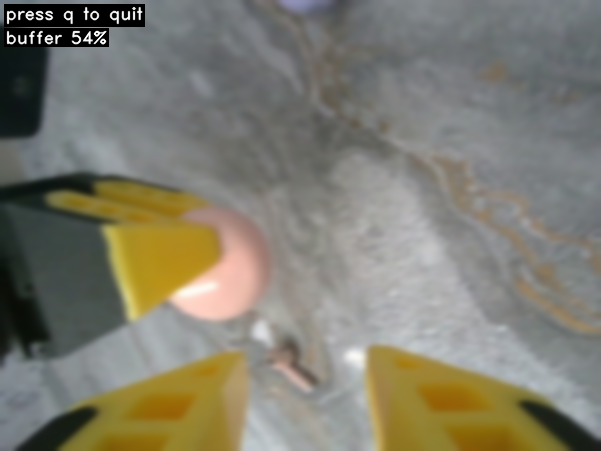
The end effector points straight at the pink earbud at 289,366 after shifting 1 cm to the left and 10 cm down.
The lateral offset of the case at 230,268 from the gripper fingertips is 3 cm to the left.
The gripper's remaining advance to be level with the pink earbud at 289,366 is 9 cm.
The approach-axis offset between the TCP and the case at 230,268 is 6 cm.
